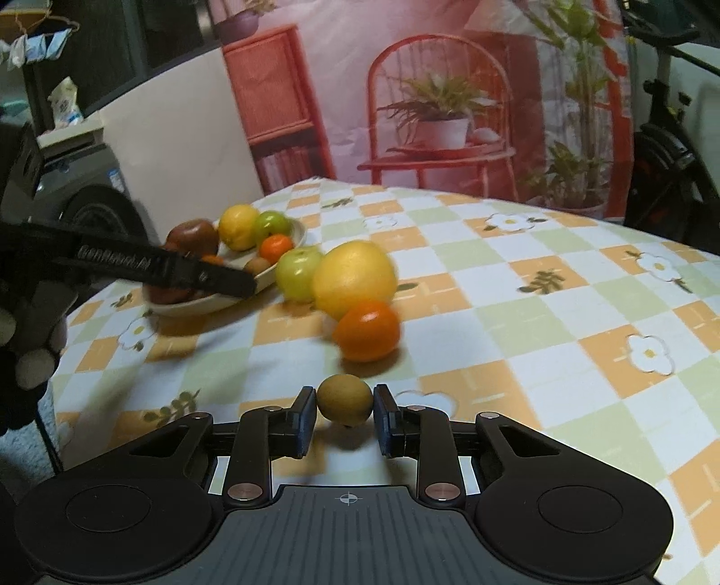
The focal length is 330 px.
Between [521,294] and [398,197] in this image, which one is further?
[398,197]

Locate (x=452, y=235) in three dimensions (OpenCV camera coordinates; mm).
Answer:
(114, -84, 334)

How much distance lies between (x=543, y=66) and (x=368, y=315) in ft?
3.27

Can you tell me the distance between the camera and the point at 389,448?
9.8 cm

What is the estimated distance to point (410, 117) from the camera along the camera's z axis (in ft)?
2.51

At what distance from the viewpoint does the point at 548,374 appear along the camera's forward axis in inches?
6.62

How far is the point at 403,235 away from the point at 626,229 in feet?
0.92

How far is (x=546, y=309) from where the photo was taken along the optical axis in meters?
0.21

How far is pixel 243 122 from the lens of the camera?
2.483 ft

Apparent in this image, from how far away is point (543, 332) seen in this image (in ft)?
0.64

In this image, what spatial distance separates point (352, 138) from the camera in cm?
80.1

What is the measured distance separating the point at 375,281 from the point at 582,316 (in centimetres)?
15.4

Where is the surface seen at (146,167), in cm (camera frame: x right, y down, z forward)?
(-79.0, -58.6, 107.2)

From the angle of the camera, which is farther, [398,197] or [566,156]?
[566,156]

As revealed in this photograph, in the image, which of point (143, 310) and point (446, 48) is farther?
point (446, 48)

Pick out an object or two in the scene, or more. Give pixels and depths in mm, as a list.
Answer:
- orange tangerine (368, 330): 194 mm
- green apple (299, 274): 258 mm
- big yellow grapefruit (355, 279): 217 mm
- small brown kiwi (345, 398): 136 mm

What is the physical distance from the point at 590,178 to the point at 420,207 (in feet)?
2.84

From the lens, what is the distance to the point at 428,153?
2.702ft
